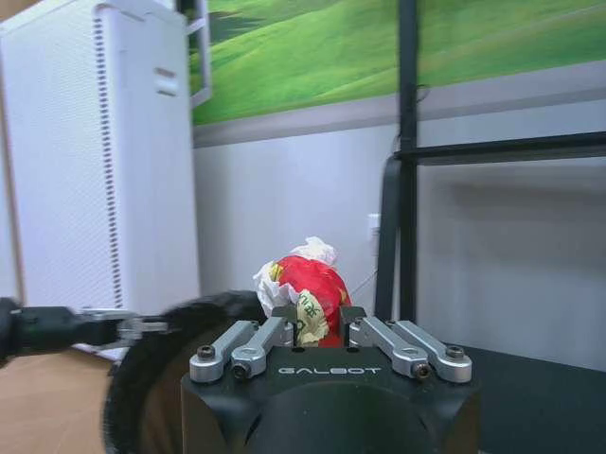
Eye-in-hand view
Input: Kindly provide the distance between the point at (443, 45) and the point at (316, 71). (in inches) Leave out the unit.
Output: 14.9
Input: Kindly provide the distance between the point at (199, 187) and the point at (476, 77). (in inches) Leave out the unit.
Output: 40.3
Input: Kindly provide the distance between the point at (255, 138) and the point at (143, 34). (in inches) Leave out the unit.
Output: 18.0
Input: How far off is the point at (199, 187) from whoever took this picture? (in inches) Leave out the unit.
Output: 57.8
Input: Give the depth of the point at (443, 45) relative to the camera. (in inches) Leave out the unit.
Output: 38.2
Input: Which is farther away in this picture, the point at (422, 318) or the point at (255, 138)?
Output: point at (255, 138)
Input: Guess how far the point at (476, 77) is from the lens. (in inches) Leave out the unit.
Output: 37.0
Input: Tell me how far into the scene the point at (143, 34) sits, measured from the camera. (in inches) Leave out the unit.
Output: 40.1
